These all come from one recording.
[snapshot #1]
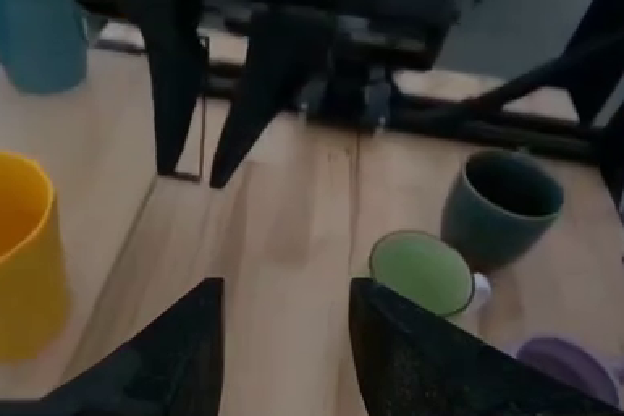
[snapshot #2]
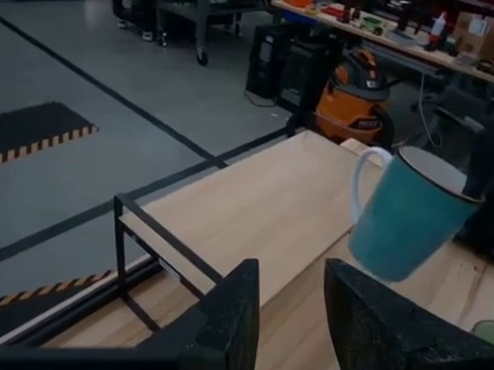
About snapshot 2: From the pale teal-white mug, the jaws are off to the left as seen in the photo.
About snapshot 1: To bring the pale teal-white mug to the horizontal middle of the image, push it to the right.
